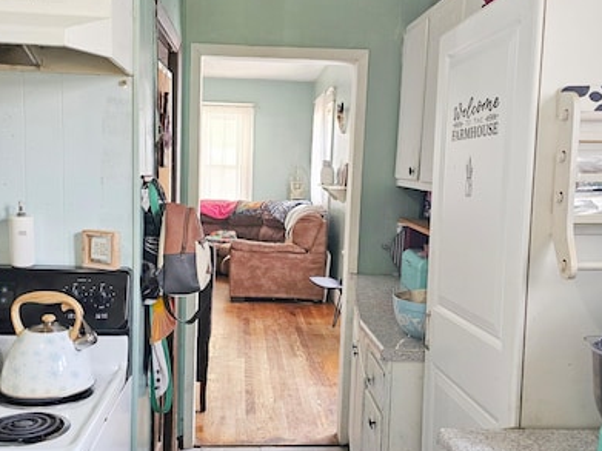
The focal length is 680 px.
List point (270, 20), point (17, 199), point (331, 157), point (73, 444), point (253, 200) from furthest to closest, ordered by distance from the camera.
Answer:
point (253, 200) → point (331, 157) → point (270, 20) → point (17, 199) → point (73, 444)

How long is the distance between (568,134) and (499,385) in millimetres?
565

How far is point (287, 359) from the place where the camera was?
16.5 ft

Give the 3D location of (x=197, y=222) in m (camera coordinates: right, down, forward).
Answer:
(-0.34, -0.01, 2.24)

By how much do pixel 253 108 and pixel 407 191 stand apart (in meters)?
6.08

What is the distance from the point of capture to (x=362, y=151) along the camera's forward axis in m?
3.44

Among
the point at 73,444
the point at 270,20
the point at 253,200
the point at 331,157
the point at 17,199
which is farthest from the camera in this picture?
the point at 253,200

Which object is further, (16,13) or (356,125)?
(356,125)

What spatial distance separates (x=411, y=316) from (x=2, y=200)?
1.30 m

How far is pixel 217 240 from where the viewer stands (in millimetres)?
7736

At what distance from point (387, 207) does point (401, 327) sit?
1.18 metres

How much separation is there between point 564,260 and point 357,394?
6.29 ft

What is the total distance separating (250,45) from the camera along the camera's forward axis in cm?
332

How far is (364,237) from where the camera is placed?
3487 millimetres

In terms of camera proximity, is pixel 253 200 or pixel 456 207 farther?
pixel 253 200

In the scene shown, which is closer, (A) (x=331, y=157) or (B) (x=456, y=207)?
(B) (x=456, y=207)

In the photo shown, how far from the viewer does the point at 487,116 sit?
5.37 feet

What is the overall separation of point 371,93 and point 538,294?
214 centimetres

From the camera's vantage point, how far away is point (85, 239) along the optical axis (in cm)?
183

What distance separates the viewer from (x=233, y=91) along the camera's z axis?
9.26 metres

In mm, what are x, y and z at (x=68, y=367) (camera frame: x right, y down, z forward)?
(-522, 318, 1511)

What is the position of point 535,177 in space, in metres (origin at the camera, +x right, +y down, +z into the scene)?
(0.48, -0.10, 1.41)

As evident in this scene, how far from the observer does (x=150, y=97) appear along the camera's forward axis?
86.8 inches
